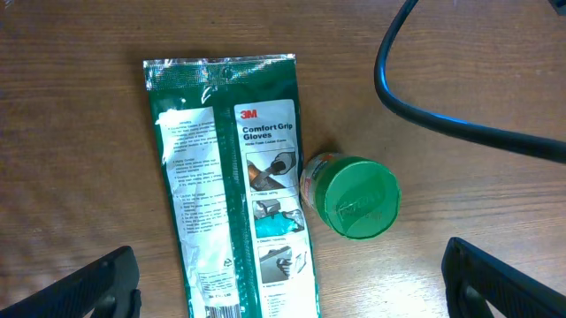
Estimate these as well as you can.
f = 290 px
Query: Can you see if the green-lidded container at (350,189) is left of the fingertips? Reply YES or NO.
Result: NO
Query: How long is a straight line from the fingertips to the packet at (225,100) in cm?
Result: Distance from the fingertips to the packet: 20.7 centimeters.
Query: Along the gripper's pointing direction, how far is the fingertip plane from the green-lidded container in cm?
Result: In the pointing direction, the distance still to close between the jaws and the green-lidded container is 12.1 centimeters.
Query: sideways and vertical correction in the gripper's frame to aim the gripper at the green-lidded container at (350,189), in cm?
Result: The alignment correction needed for the green-lidded container at (350,189) in the end effector's frame is 5.3 centimeters right and 4.8 centimeters down.
